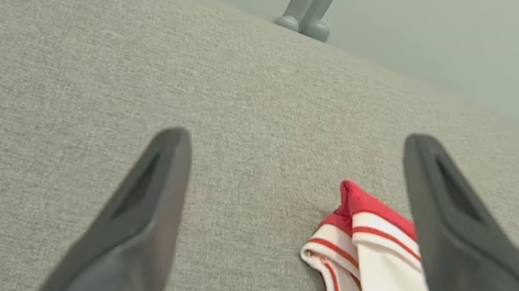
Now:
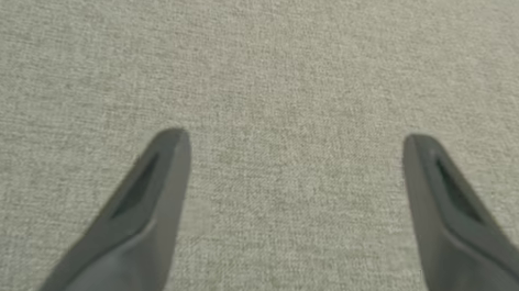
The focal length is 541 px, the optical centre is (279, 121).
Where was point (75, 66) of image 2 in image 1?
[44, 114]
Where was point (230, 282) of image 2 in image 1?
hidden
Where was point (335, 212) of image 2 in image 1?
[226, 241]
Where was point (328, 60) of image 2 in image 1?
[240, 134]
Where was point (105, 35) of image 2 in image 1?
[69, 95]
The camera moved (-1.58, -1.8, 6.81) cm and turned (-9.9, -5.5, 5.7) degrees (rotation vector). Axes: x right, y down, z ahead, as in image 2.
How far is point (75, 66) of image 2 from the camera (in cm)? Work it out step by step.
Same point in image 1: (44, 114)
Lens distortion: small
Without the rotation = (44, 114) rotated by (9.9, 5.5, -5.7) degrees = (97, 42)
Disparity in y = 42 − 66 = -24 px
Pixels from centre = 42 − 121 = -79 px
Depth = (focal length × move down − pixels from centre × move ahead) / disparity = (541 × (-1.8) − (-79) × 6.81) / (-24) = (-973.8 − (-537.99)) / (-24) = -435.81 / (-24) = 18.2 cm
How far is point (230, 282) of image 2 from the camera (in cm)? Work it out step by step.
Same point in image 1: hidden, so can't triangulate
Depth ≈ 15.4 cm
